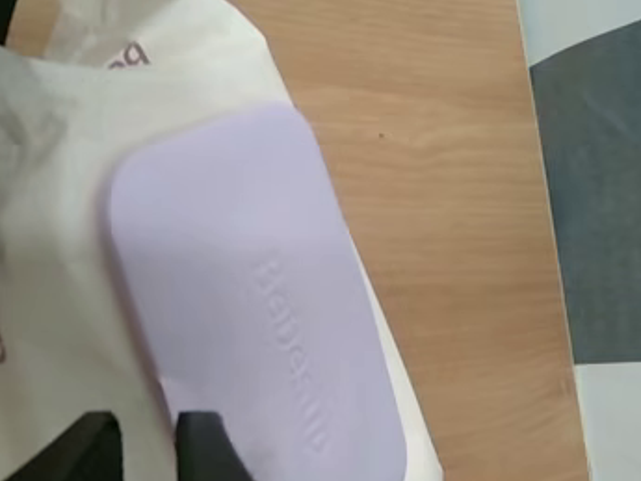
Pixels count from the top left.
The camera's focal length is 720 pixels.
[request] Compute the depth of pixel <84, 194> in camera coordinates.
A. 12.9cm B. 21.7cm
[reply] A. 12.9cm
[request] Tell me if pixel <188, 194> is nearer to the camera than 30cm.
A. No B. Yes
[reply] B. Yes
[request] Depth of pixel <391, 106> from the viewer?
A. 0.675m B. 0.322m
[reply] B. 0.322m
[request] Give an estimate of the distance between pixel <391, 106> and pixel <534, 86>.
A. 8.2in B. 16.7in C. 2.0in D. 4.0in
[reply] D. 4.0in
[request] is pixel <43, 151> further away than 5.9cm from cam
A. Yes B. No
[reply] A. Yes
